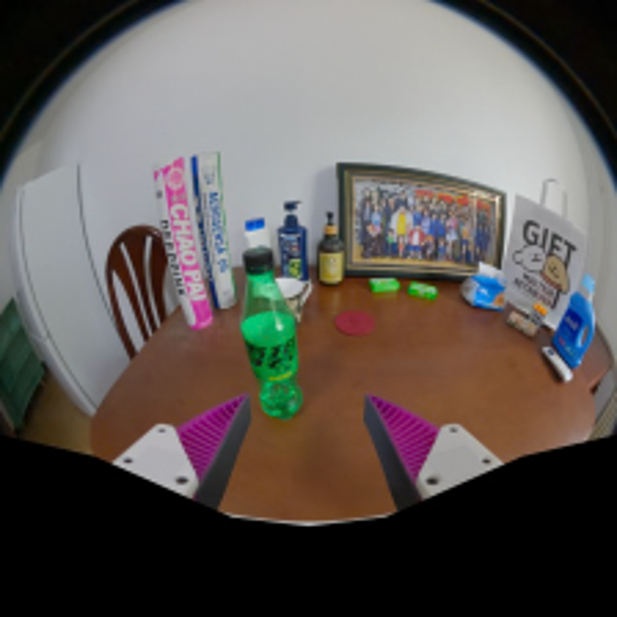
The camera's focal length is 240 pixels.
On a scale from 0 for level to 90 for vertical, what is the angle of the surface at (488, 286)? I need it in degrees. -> around 75 degrees
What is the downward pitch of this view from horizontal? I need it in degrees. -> around 32 degrees
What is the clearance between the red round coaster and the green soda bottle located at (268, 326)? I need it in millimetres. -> around 210 mm
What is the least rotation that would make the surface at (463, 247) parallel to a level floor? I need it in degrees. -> around 81 degrees
